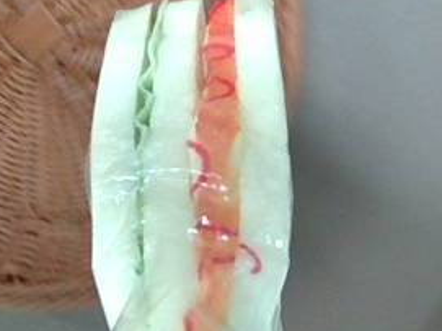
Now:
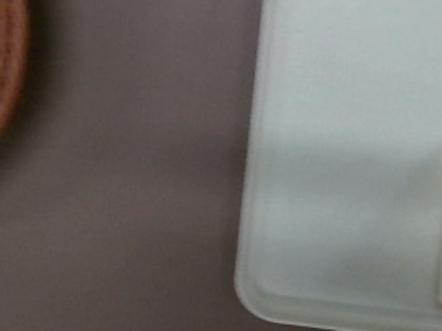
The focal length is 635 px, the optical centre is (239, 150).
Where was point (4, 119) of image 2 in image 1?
hidden
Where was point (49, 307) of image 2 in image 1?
out of view
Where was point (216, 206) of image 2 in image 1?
out of view
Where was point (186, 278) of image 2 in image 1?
out of view
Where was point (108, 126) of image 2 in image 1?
hidden
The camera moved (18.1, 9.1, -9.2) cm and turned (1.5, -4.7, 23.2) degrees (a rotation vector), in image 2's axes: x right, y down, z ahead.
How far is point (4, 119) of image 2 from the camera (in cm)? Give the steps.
Same point in image 1: hidden, so can't triangulate
Depth by eye ≈ 41.8 cm
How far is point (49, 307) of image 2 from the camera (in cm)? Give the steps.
Same point in image 1: out of view, so can't triangulate
Depth by eye ≈ 50.9 cm
